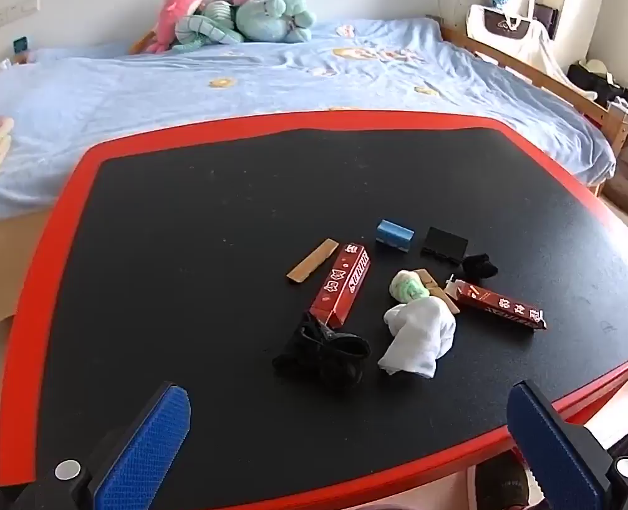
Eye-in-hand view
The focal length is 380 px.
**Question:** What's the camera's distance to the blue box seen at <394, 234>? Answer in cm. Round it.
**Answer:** about 34 cm

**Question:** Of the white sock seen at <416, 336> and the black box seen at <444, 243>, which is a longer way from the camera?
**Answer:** the black box

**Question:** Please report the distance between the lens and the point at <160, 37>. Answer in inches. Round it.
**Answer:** about 47 in

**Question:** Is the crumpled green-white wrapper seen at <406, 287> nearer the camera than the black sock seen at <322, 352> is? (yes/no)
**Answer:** no

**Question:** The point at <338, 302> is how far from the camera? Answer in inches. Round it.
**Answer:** about 11 in

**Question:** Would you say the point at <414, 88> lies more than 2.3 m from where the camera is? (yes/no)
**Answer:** no

